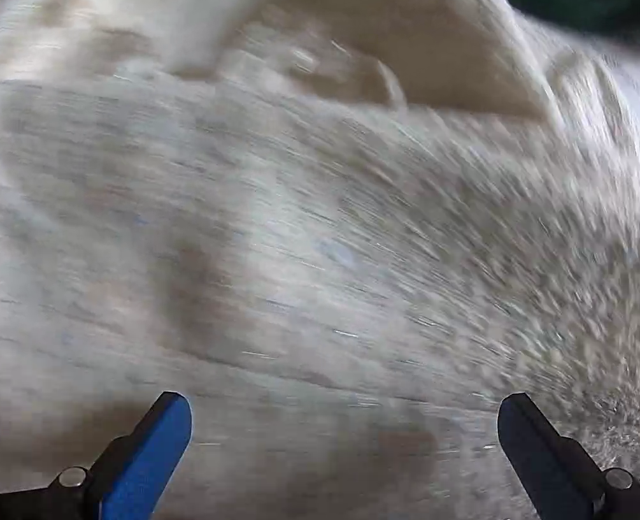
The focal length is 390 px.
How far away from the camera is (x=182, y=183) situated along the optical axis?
140 mm

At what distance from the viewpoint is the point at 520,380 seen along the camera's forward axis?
0.457 ft

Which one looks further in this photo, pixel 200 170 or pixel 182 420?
pixel 200 170

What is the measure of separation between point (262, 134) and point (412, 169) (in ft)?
0.194

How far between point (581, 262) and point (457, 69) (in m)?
0.105

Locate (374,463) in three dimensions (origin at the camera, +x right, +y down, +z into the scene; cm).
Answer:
(2.0, 7.6, 13.1)

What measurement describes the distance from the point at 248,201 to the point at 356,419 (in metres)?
0.089

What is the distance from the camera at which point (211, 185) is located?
139mm

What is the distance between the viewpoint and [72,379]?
130mm

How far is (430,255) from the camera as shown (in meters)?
0.143

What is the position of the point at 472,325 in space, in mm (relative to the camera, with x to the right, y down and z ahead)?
(59, 25, 141)

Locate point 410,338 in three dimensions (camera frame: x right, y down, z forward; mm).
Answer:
(33, 29, 139)

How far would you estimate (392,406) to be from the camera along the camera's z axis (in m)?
0.136

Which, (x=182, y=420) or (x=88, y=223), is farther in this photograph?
(x=88, y=223)

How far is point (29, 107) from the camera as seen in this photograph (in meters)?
0.136

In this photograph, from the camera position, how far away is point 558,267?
14.4 cm

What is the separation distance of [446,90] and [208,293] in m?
0.136

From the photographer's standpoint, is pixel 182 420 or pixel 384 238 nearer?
pixel 182 420

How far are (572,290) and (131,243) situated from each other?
0.608ft

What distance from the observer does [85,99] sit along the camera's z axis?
0.142 metres

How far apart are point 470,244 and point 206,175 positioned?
10.5cm
